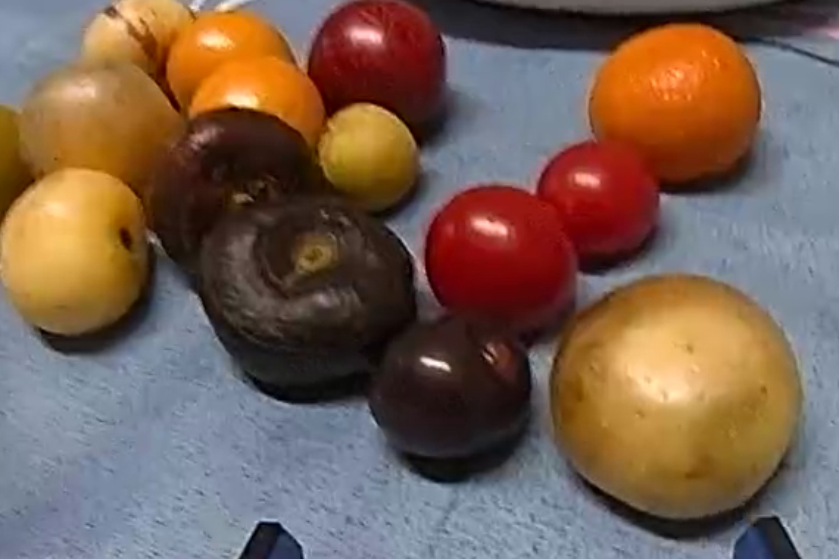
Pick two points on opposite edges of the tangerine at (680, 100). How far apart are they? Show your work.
Real span ≈ 4.2 cm
Edge pixels: (612, 53), (749, 147)
Span in pixels = √((749 − 612)² + (147 − 53)²) = 166 px
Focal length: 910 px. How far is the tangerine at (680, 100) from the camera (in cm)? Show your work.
Distance = focal length × real span / span in pixels = 910 × 4.2 / 166 = 23.0 cm
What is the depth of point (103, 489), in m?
0.169
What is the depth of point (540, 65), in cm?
27.3
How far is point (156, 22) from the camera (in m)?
0.248
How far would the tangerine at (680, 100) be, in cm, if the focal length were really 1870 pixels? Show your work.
Distance = focal length × real span / span in pixels = 1870 × 4.2 / 166 = 47.3 cm
